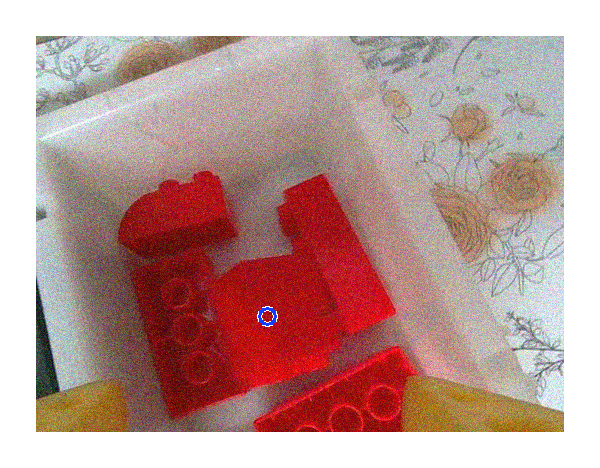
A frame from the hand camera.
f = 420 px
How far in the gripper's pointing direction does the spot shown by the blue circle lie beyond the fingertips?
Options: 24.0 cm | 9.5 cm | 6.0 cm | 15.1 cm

6.0 cm

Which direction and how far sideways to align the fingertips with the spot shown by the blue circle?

0.2 cm right

